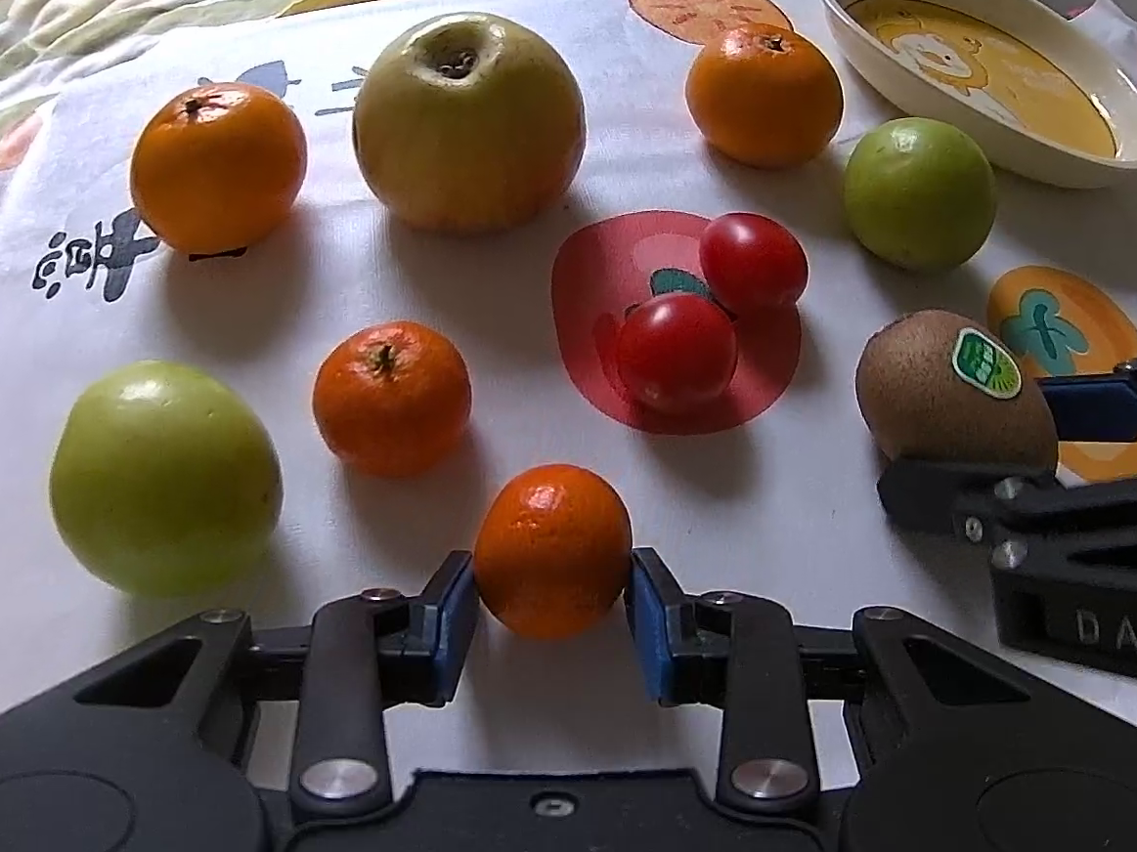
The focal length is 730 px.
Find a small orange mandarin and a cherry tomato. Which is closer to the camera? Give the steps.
Small orange mandarin: at (765, 94), depth: about 23.2 cm
Cherry tomato: at (677, 341), depth: about 18.4 cm
Compare the depths: 18.4 < 23.2
Answer: cherry tomato
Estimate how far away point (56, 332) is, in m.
0.210
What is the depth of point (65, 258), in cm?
22.8
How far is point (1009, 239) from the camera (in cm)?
24.8
